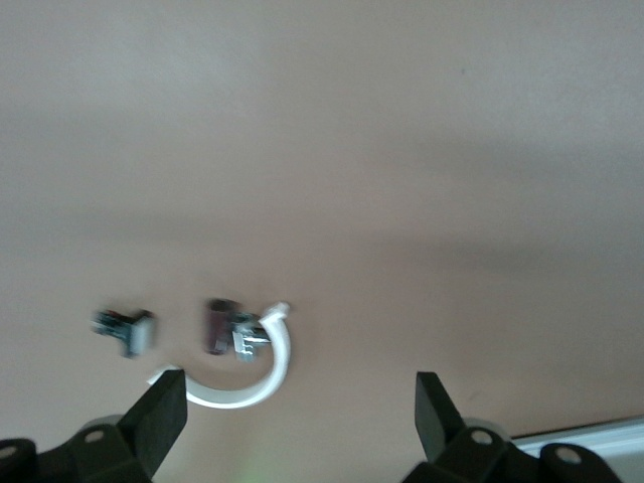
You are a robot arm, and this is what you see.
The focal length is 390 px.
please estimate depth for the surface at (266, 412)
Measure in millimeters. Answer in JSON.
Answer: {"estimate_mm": 516}
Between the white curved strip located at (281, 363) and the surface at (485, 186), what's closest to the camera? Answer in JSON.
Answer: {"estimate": "surface at (485, 186)"}
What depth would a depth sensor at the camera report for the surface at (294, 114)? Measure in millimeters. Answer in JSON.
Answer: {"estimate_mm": 386}
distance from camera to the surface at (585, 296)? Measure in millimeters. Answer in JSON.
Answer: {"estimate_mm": 439}
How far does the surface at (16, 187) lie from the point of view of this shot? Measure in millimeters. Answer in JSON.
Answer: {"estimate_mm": 425}
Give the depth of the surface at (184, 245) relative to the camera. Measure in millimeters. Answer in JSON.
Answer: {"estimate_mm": 439}
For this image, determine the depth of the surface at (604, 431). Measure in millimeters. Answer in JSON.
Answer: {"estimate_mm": 493}
